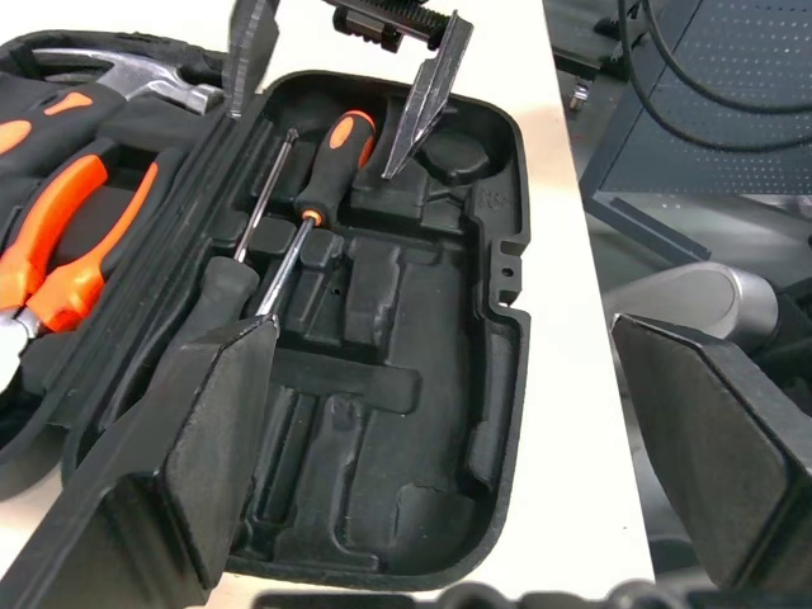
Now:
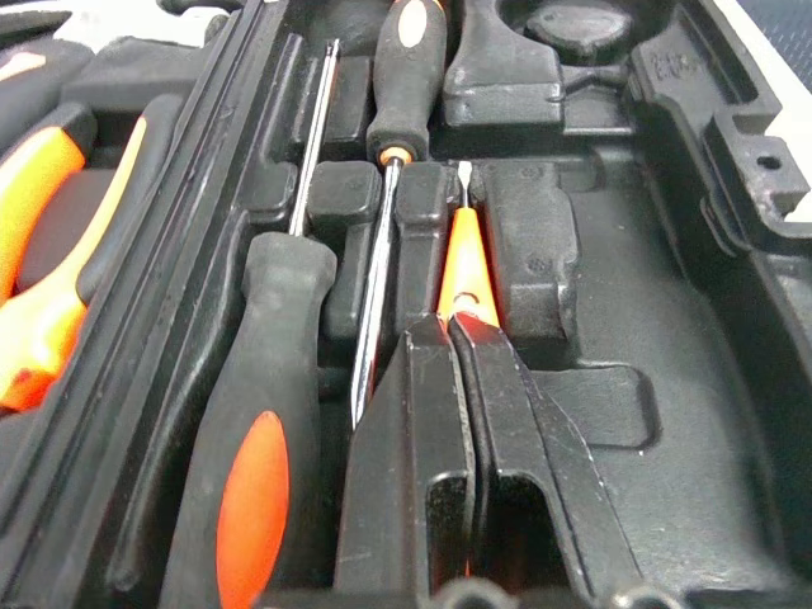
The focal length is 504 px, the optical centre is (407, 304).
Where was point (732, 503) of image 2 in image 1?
[439, 446]
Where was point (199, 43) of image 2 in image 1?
[202, 111]
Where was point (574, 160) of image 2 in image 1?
[426, 243]
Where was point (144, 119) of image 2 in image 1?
[156, 165]
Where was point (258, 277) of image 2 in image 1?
[210, 281]
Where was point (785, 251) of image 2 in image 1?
[499, 321]
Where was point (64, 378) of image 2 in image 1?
[90, 319]
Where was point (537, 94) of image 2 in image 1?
[407, 199]
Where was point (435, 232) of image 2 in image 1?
[320, 274]
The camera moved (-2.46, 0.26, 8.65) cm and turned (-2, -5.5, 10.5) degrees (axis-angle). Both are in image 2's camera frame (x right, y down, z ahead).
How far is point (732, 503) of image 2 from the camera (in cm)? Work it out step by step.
In image 1: (439, 446)
Lens distortion: small
With the camera's turn undone = (439, 446) rotated by (2, 5.5, -10.5) degrees = (511, 416)
Parallax in x = 511 - 732 = -221 px
Pixels from centre = 511 - 407 = 104 px
Depth = (focal length * move right - pixels from centre * move ahead) / parallax = (504 * (-2.46) - 104 * 8.65) / (-221) = (-1239.84 - 899.6) / (-221) = -2139.44 / (-221) = 9.7 cm
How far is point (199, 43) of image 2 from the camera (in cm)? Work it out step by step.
In image 1: (202, 111)
Lens distortion: small
With the camera's turn undone = (202, 111) rotated by (2, 5.5, -10.5) degrees = (222, 134)
Parallax in y = 134 - 43 = 91 px
Pixels from centre = 134 - 304 = -170 px
Depth = (focal length * move down - pixels from centre * move ahead) / parallax = (504 * 0.26 - (-170) * 8.65) / 91 = (131.04 - (-1470.5)) / 91 = 1601.54 / 91 = 17.6 cm
